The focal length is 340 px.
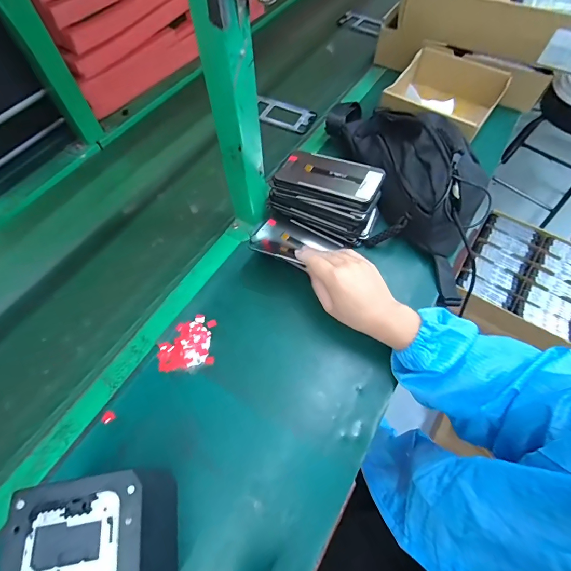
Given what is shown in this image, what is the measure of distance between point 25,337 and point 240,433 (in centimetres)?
33.9

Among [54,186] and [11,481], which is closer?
[11,481]

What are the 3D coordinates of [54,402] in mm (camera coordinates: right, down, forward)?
(-303, 154, 440)

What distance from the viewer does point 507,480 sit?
25.9 cm

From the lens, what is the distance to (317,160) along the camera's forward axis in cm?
53.4

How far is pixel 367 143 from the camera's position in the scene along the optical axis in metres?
0.58

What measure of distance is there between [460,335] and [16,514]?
46.0 cm

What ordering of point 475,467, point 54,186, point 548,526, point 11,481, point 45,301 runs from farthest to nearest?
point 54,186 > point 45,301 > point 11,481 > point 475,467 > point 548,526

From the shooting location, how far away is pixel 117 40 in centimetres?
65.3

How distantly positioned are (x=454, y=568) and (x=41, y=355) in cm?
53.5

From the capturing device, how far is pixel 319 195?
509 mm

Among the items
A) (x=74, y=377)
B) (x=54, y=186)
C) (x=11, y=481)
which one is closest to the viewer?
(x=11, y=481)

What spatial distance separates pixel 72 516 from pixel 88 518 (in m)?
0.01

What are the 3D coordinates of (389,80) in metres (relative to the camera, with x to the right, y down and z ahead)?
(0.231, -0.457, 0.748)

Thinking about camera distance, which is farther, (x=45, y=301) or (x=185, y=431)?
(x=45, y=301)

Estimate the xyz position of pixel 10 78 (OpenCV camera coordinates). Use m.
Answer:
(-0.476, -0.358, 0.579)

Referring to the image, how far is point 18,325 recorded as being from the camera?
0.48m

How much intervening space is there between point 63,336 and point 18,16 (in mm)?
475

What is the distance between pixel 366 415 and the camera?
16.74 inches

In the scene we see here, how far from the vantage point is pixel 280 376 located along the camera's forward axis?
1.467 ft

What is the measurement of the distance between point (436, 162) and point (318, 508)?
48.4 cm

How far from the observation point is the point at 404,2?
2.175ft

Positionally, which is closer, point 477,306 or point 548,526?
point 548,526
